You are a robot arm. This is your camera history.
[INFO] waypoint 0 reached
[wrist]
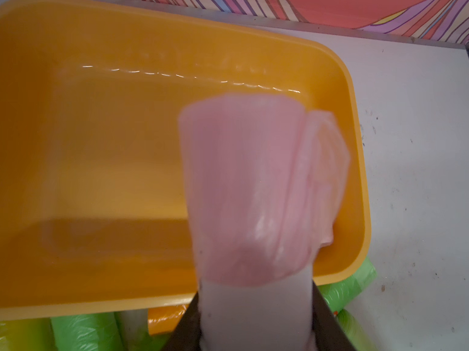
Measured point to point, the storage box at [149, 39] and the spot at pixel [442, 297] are 50.4 centimetres apart.
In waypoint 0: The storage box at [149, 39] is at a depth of 23.1 centimetres.
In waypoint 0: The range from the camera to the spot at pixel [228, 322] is 6.4 centimetres.
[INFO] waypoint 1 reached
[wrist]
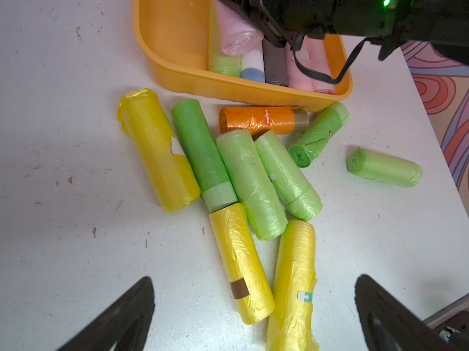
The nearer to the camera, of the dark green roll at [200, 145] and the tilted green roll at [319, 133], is the dark green roll.
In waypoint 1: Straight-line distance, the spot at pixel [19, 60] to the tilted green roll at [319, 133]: 41.5 centimetres.
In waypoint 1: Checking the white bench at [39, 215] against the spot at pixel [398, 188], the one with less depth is the white bench at [39, 215].
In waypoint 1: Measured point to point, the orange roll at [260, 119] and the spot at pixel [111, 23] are 26.2 centimetres apart.
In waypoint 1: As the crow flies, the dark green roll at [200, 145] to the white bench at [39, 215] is 18.4 centimetres.
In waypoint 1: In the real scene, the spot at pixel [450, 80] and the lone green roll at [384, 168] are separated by 43.7 centimetres, point to point.
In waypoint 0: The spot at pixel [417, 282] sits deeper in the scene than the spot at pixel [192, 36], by 4.2 centimetres.
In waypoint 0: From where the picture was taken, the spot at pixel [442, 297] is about 27.2 centimetres away.
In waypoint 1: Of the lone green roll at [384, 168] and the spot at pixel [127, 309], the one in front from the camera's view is the spot at pixel [127, 309].
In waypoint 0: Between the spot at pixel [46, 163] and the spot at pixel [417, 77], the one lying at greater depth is the spot at pixel [417, 77].
